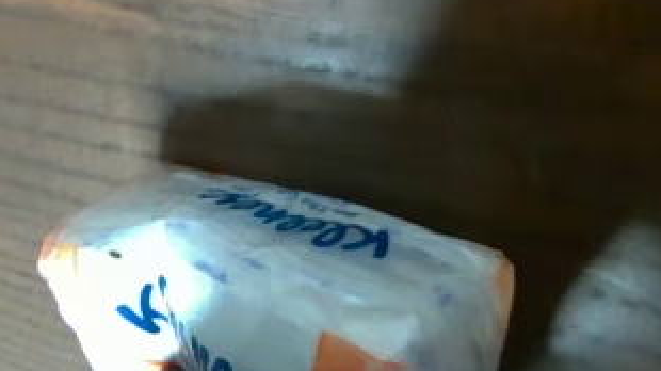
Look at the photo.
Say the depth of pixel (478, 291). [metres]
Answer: 0.077 m
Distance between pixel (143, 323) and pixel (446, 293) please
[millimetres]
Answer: 38 mm
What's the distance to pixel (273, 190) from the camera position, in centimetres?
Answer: 9.3 cm
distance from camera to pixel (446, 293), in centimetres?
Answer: 7.5 cm
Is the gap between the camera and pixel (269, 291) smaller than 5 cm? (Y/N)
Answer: N
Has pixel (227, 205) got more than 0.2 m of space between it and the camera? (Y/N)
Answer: N
